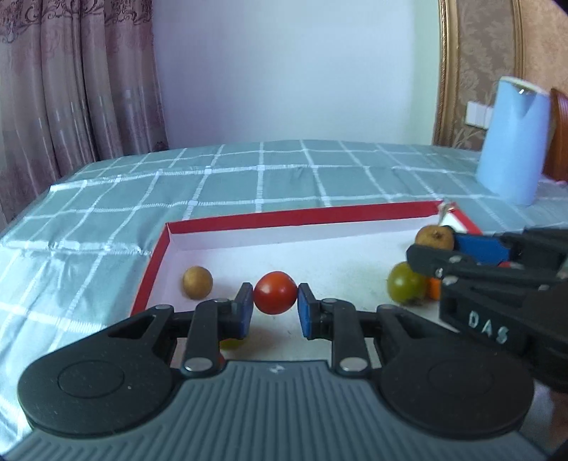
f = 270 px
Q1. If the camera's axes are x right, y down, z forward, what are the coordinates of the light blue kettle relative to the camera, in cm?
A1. (42.6, -10.5, 36.5)

